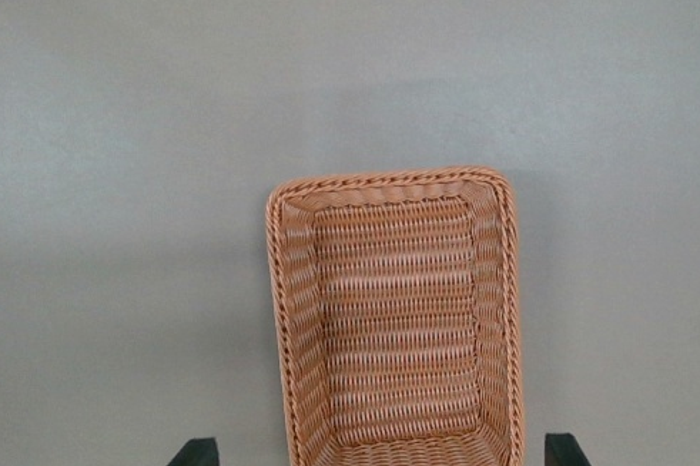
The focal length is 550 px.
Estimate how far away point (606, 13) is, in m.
0.57
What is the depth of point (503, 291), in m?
0.56
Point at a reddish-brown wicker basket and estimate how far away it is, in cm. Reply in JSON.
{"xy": [395, 264], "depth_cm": 60.5}
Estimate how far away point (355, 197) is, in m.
0.58
